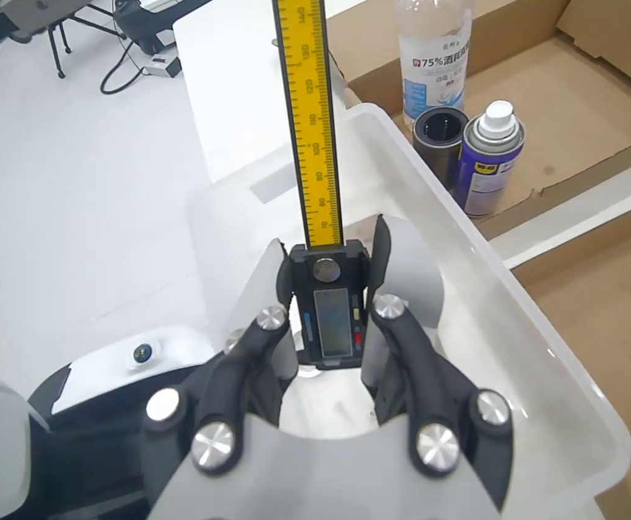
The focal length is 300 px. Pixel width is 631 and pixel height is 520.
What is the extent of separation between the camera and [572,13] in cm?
30.1

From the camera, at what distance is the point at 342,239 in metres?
0.12

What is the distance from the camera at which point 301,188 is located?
10.7 centimetres

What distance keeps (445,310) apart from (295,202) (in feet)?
0.60

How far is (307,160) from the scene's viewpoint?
0.10 metres

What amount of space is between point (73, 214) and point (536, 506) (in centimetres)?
215.7

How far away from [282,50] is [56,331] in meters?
1.81

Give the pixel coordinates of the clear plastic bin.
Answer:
[480, 255]

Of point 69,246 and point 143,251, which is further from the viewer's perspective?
point 69,246

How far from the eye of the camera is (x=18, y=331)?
1.46m

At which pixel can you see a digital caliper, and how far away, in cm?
(308,89), 9.1 cm

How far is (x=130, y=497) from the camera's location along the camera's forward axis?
27.90 inches

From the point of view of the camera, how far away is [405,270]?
96 millimetres

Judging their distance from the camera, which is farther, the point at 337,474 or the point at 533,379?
the point at 533,379

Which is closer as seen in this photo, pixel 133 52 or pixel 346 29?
pixel 346 29

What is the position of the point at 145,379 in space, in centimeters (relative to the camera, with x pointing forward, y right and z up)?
(77.9, -44.0, -30.9)

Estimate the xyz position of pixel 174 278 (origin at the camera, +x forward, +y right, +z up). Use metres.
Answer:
(1.294, -0.603, -0.081)

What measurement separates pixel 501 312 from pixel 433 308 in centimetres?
13.2

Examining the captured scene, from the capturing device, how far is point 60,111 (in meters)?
2.20
